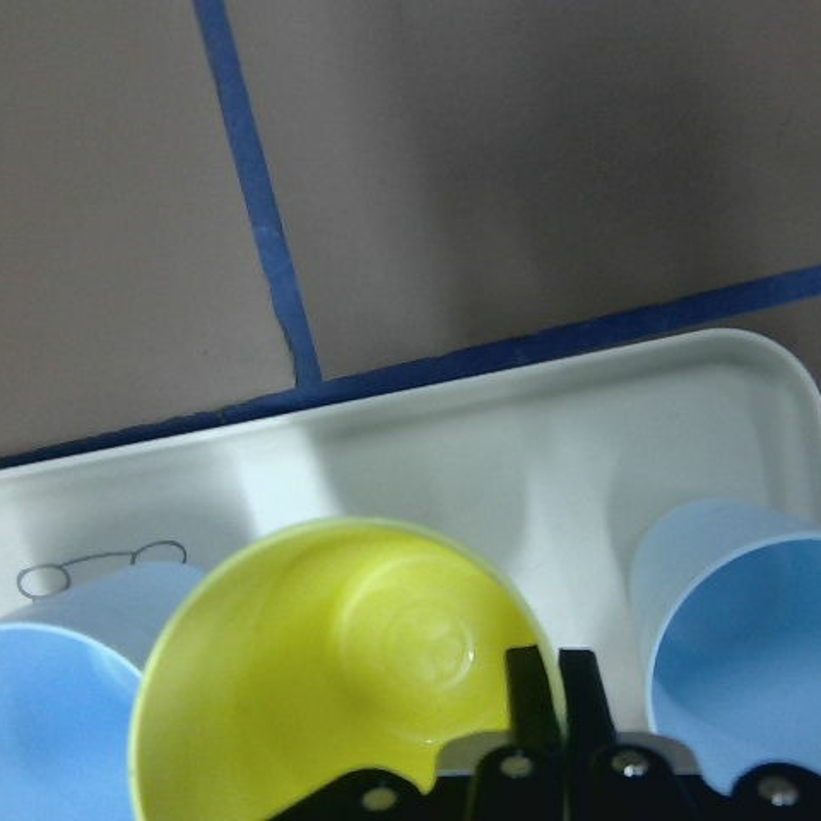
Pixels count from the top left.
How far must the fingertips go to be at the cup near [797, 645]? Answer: 4.6 in
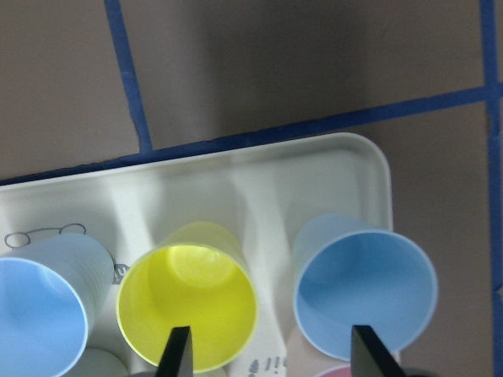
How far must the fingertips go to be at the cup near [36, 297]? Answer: 7.1 in
